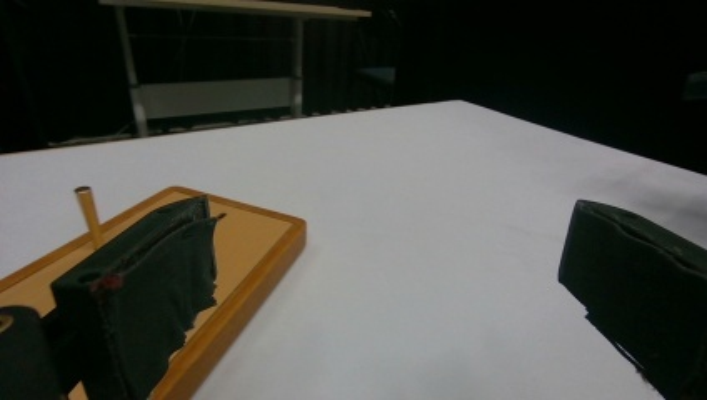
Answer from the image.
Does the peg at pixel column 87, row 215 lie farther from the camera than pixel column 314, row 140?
no

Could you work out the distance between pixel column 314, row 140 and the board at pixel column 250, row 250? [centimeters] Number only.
26.3

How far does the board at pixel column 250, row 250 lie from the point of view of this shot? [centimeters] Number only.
22.8

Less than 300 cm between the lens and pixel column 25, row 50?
yes

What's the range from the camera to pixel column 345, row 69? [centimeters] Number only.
250.0

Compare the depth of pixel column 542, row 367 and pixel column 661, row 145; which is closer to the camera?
pixel column 542, row 367

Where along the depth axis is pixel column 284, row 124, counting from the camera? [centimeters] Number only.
52.0

